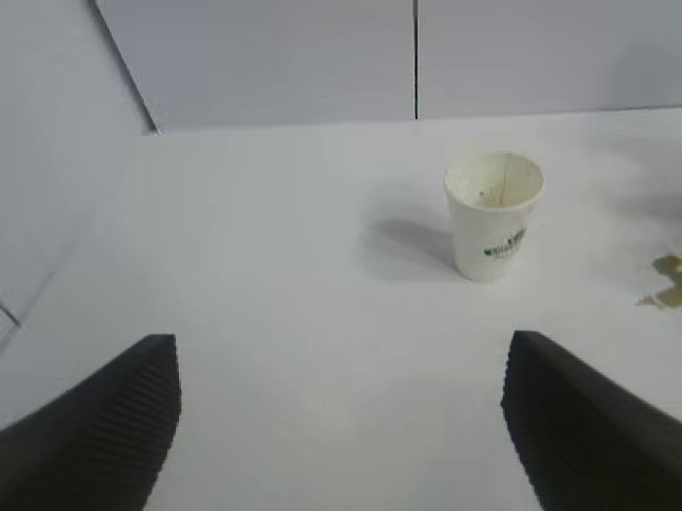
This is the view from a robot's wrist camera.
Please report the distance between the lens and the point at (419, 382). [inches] 19.1 inches.
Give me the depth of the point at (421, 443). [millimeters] 445 millimeters.
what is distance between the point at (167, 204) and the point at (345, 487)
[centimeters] 43.1 centimeters.
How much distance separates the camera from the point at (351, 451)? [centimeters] 44.4 centimeters.
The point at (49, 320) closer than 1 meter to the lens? Yes.
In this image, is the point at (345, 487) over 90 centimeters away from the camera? No.
